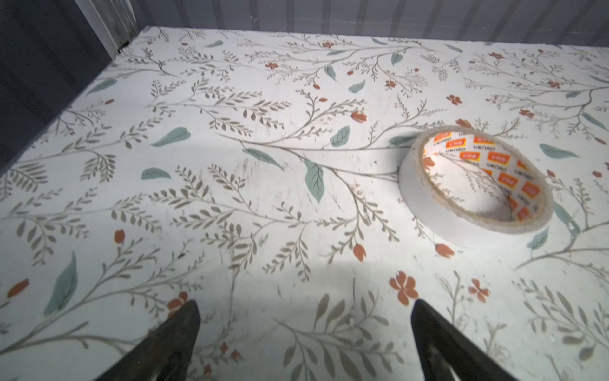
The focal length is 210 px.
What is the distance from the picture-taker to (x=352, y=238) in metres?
0.14

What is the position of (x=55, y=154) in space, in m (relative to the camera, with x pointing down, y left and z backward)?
(-0.028, 0.203, -0.174)

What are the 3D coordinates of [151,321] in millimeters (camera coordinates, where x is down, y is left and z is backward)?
(65, 82, -114)

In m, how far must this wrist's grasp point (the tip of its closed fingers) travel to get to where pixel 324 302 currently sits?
0.03

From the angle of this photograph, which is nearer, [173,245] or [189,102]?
[173,245]

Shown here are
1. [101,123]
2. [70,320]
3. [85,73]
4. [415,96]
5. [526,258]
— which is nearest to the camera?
[70,320]

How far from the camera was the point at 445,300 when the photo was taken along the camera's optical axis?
0.13 m

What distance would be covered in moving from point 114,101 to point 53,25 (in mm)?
168

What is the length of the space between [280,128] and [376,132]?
9.0cm

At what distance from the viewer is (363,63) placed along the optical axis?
0.902ft

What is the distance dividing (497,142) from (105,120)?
33.7 cm

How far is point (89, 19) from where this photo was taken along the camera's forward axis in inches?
12.01

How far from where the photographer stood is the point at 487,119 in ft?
0.73

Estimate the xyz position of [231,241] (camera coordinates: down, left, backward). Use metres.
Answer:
(0.031, 0.048, -0.140)

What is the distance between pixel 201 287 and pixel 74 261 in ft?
0.27

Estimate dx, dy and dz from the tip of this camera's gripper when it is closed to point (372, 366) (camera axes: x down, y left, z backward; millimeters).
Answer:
(32, -35, -14)

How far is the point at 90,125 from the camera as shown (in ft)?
0.64

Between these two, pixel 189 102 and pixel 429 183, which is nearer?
pixel 429 183

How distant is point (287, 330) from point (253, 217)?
69mm

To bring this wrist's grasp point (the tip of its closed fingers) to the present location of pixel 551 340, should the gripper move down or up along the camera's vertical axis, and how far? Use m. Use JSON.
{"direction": "down", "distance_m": 0.026}

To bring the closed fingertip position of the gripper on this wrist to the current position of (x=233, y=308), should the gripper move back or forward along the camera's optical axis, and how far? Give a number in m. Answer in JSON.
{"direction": "forward", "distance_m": 0.025}

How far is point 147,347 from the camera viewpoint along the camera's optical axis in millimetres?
68

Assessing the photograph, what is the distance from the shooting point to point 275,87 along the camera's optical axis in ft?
0.78

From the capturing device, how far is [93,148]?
17.9 centimetres

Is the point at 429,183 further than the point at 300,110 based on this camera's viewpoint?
No

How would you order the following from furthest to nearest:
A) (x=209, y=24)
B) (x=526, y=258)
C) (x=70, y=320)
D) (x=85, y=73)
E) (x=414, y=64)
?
(x=209, y=24), (x=85, y=73), (x=414, y=64), (x=526, y=258), (x=70, y=320)

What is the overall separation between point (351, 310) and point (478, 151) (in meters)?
0.16
